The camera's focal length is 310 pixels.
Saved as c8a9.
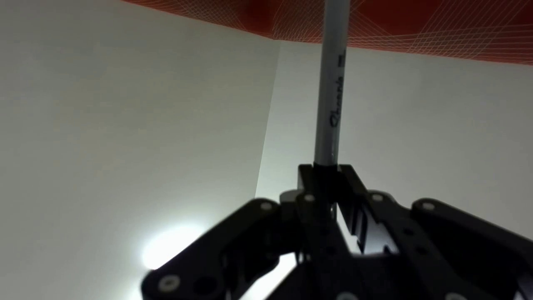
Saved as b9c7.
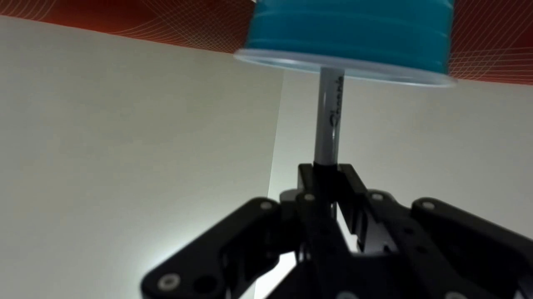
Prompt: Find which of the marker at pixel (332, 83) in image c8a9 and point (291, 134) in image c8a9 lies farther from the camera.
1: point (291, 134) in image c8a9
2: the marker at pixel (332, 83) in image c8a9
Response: 1

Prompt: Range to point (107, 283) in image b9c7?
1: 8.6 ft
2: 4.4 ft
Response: 2

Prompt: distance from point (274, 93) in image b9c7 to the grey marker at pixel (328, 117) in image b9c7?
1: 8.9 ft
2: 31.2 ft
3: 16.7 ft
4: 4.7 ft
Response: 4

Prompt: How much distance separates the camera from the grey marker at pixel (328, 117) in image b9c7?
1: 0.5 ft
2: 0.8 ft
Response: 1

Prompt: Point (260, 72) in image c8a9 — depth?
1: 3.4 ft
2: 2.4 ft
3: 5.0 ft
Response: 3

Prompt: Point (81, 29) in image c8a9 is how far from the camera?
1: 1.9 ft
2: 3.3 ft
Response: 2

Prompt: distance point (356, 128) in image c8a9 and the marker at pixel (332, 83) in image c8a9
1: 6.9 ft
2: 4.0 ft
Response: 2

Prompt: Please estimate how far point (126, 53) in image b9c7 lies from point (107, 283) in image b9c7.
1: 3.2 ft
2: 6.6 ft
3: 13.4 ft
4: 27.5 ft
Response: 1

